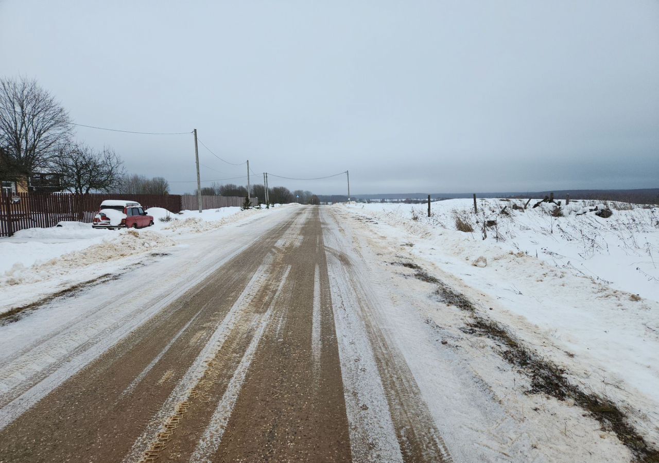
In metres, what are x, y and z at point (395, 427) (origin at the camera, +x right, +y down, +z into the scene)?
(0.46, 1.38, 2.09)

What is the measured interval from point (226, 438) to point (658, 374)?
3846 millimetres

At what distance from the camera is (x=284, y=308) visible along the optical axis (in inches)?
167

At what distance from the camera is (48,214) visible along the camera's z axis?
15.6m

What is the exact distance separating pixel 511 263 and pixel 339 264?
3.78 metres

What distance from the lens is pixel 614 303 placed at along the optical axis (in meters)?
4.28

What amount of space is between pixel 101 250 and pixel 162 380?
285 inches

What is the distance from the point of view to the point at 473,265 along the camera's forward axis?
7082 millimetres

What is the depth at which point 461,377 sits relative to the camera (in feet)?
8.78

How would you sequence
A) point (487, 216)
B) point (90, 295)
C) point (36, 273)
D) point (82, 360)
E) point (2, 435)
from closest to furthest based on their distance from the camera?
point (2, 435), point (82, 360), point (90, 295), point (36, 273), point (487, 216)

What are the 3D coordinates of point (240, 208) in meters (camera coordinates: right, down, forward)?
(-12.55, -3.22, 41.88)

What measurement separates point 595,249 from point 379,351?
745cm

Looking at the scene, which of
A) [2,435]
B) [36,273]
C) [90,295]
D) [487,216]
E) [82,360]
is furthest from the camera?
[487,216]

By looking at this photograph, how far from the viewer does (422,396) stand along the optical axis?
2416 millimetres

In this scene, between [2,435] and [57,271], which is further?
[57,271]

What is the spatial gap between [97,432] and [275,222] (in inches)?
653

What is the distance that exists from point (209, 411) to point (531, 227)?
13397 millimetres

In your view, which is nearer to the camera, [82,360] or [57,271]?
[82,360]

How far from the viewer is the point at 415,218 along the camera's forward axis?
55.8 ft

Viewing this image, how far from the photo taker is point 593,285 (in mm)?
4852

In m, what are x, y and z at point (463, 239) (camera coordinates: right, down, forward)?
(4.02, 0.26, 8.98)

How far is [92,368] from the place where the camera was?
277 centimetres

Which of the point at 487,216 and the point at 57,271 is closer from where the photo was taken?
the point at 57,271
